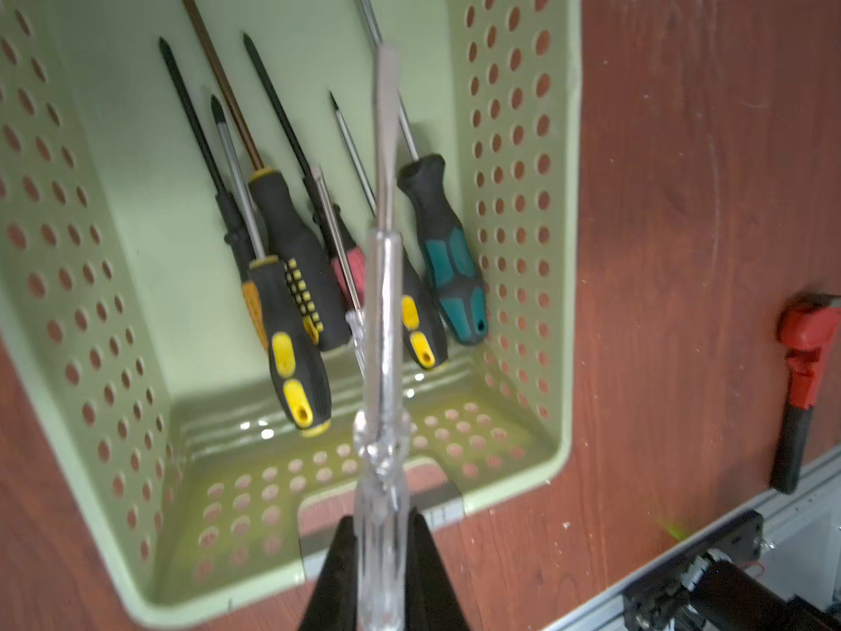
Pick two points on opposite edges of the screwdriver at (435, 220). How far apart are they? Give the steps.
Real size ≈ 2.4 cm
Opposite edges: (416, 227), (455, 214)
Apparent size = √((455 − 416)² + (227 − 214)²) = 41 px
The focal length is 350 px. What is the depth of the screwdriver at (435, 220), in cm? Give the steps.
Distance from the camera = focal length × real size / apparent size = 350 × 2.4 / 41 = 20.5 cm
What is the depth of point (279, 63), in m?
0.186
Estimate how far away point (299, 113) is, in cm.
19.4
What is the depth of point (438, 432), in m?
0.222
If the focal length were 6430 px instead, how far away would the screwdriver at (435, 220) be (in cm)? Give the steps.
Distance from the camera = focal length × real size / apparent size = 6430 × 2.4 / 41 = 376.4 cm
